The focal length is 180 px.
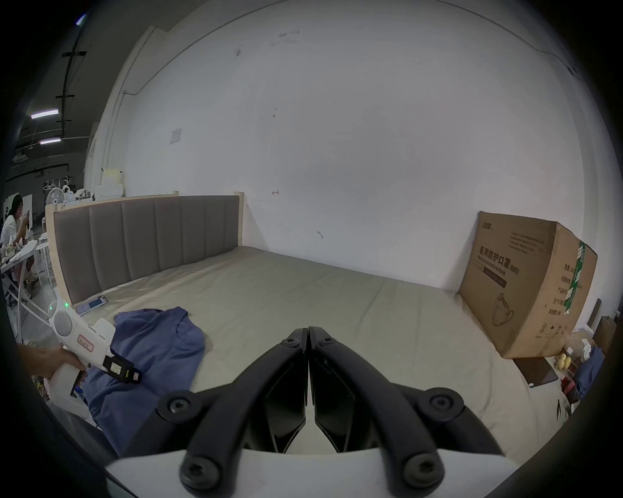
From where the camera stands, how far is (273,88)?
98.3 cm

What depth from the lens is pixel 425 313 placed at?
64.8 centimetres

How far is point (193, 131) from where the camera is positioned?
1.305 m

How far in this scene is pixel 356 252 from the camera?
41.59 inches

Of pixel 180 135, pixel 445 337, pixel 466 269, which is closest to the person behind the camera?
pixel 445 337

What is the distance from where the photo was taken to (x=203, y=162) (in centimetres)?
132.1

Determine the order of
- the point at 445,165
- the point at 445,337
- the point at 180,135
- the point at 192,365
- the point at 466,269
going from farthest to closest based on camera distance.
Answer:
the point at 180,135 → the point at 466,269 → the point at 445,165 → the point at 445,337 → the point at 192,365

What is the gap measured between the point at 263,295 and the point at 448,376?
676mm

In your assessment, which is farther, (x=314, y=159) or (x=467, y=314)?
(x=314, y=159)

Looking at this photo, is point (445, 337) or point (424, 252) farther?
point (424, 252)

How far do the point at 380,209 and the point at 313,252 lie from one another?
0.481 metres

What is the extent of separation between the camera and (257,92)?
1.026 m

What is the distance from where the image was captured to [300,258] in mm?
1154

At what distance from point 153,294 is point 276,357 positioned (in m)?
0.751

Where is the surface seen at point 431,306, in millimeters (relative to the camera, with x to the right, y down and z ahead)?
(541, 260, 698)

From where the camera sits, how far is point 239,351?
1.307 ft

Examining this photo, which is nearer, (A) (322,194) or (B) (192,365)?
(B) (192,365)

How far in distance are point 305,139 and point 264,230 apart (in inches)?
25.84

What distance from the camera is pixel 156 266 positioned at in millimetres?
676

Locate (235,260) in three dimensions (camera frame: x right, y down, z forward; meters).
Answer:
(-0.431, 0.063, 0.982)

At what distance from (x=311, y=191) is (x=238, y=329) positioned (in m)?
0.858

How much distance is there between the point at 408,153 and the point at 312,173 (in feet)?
1.854

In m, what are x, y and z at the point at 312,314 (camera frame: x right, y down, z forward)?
(0.003, 0.222, 0.600)
